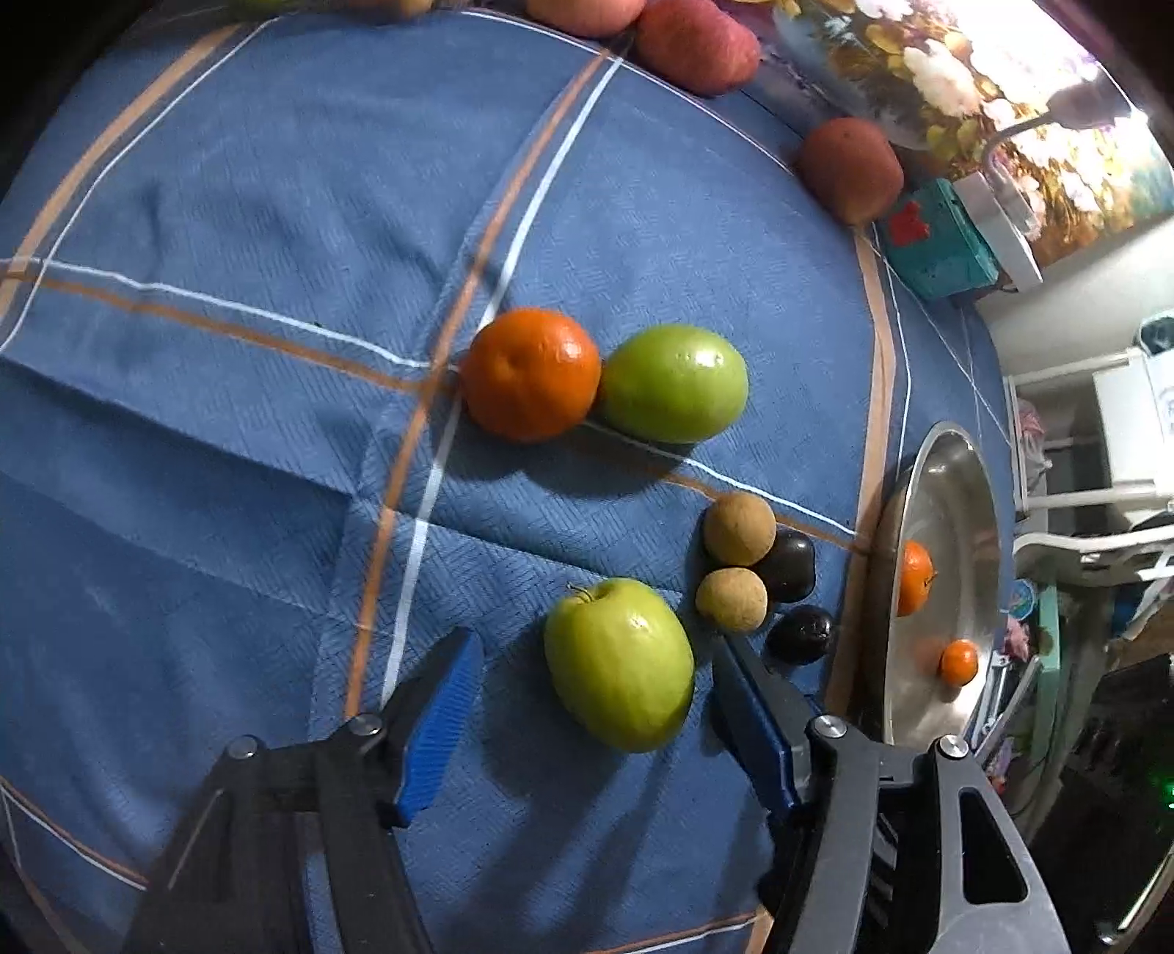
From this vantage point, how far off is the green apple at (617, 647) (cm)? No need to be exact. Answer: around 11 centimetres
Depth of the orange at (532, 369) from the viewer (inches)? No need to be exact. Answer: around 4 inches
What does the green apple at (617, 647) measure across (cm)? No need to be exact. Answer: around 4 centimetres
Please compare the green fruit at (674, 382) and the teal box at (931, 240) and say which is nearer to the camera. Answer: the green fruit
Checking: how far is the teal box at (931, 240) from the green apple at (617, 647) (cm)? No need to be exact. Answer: around 37 centimetres
